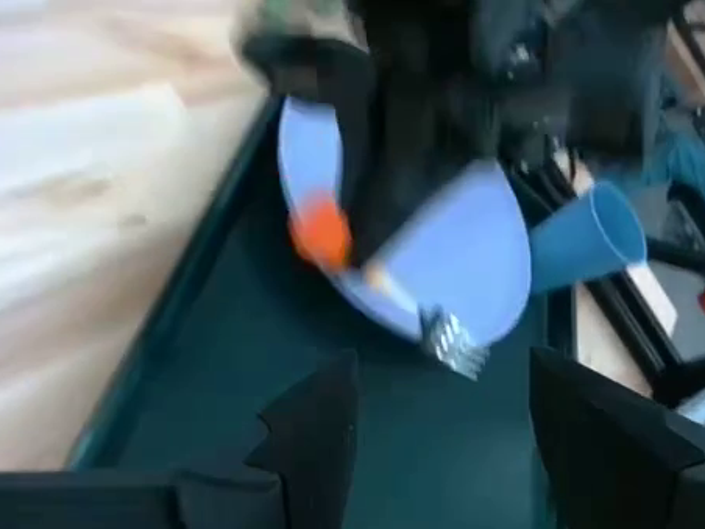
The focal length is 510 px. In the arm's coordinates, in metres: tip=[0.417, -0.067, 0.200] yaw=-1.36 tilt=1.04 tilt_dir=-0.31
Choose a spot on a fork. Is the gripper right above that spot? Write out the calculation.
Fork: at (384, 286)
Spot straight below the gripper: (148, 474)
Gap right in the picture ≈ 0.130 m
Gap up in the picture ≈ 0.139 m
Picture right, in the arm's axes = (cos(yaw), sin(yaw)) = (cos(-1.36), sin(-1.36)) = (0.209, -0.978)
Picture up, in the arm's axes = (-sin(yaw), cos(yaw)) = (0.978, 0.209)
Move = gap right × picture right + gap up × picture up = 0.130 × (0.209, -0.978) + 0.139 × (0.978, 0.209) = (0.163, -0.098) m
New position = tip + move = (0.417, -0.067) + (0.163, -0.098) = (0.580, -0.165) m
Length of the move = √(0.163² + (-0.098)²) = 0.190 m
Lined up (within 0.02 m)? 0.190 ≥ 0.02, so no
